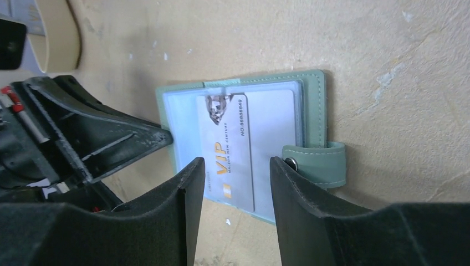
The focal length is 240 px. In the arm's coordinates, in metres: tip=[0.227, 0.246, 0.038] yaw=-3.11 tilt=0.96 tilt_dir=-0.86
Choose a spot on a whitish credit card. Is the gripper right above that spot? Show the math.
Whitish credit card: at (222, 109)
Where the gripper would land: (256, 155)
Error right in the picture: about -0.029 m
Error up in the picture: about 0.030 m
Picture right, in the arm's axes = (cos(yaw), sin(yaw)) = (cos(-3.11), sin(-3.11)) = (-1.000, -0.032)
Picture up, in the arm's axes = (-sin(yaw), cos(yaw)) = (0.032, -1.000)
Move = error right * picture right + error up * picture up = -0.029 * (-1.000, -0.032) + 0.030 * (0.032, -1.000) = (0.030, -0.029) m
New position = tip + move = (0.227, 0.246) + (0.030, -0.029) = (0.257, 0.217) m
Distance to move = sqrt(0.030^2 + (-0.029)^2) = 0.042 m
Lined up (within 0.02 m)? 0.042 >= 0.02, so no
